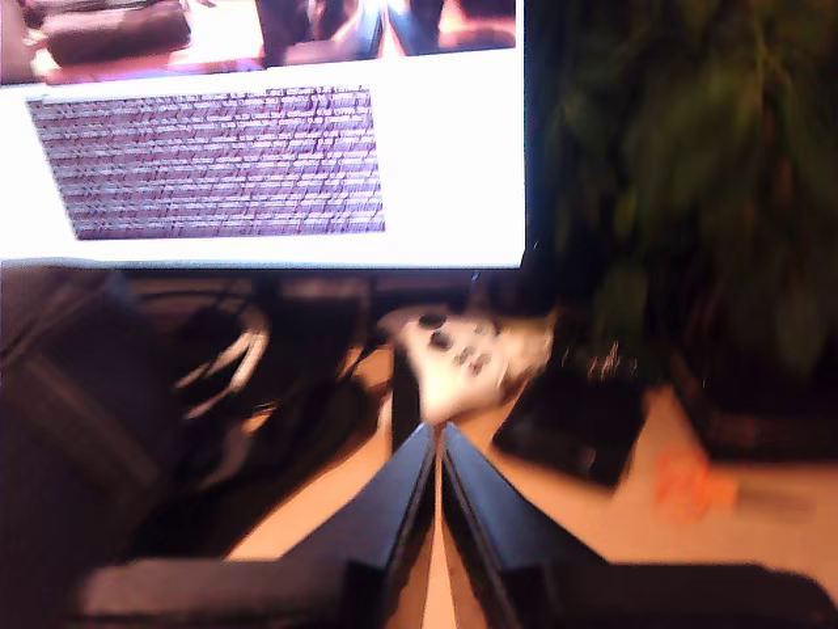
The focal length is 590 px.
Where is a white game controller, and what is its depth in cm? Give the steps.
Location: (466, 361)
Endpoints: (468, 317), (496, 403)
Size in pixels = √((496 - 468)² + (403 - 317)²) = 90 px
True size ≈ 7.4 cm
Depth = focal length × true size / size in pixels = 590 × 7.4 / 90 = 48.5 cm
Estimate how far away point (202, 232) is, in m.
0.489
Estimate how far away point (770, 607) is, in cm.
5.2
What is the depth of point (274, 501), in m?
0.417
